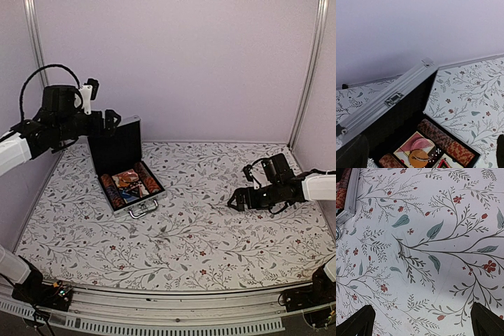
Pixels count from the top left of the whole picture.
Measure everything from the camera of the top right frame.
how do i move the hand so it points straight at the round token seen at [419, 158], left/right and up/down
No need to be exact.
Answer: left by 30 mm and down by 260 mm
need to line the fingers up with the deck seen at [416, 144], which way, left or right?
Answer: left
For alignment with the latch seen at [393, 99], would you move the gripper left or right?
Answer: left
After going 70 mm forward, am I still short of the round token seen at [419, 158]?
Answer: yes
